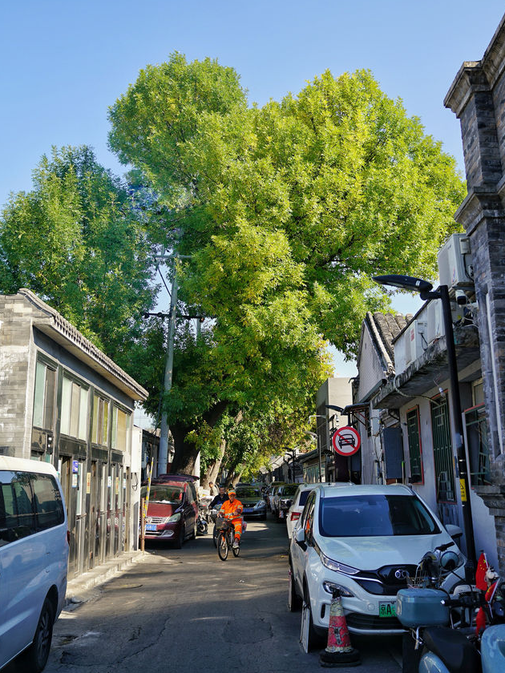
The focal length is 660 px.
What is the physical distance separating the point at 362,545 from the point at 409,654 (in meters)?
2.92

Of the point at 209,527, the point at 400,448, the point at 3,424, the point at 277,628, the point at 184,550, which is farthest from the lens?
the point at 209,527

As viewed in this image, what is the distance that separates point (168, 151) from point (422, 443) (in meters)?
17.8

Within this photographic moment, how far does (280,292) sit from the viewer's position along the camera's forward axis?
21.3 meters

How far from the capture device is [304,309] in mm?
20575

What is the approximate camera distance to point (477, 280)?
29.2ft

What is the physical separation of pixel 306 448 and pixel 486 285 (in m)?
51.3

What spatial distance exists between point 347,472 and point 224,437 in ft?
23.0

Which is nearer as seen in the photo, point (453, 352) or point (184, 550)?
point (453, 352)

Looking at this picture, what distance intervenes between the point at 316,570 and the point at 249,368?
15420 millimetres

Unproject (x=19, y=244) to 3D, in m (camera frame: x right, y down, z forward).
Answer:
(-8.18, -3.22, 23.19)

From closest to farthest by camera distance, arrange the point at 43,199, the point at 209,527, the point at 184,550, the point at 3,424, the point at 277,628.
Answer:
the point at 277,628, the point at 3,424, the point at 184,550, the point at 43,199, the point at 209,527

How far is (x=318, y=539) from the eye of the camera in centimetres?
777

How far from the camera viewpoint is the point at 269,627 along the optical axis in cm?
852

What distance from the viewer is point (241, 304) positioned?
21377 mm

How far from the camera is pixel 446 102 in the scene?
9784 mm

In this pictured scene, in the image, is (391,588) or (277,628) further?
(277,628)

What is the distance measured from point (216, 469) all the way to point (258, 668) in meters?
29.0

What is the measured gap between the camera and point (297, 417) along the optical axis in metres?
42.3

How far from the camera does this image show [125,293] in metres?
23.8

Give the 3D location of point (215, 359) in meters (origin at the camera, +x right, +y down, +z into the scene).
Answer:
(-1.29, 0.79, 22.78)

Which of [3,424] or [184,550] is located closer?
[3,424]

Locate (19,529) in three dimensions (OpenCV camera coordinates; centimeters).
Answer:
(-216, 179, 613)
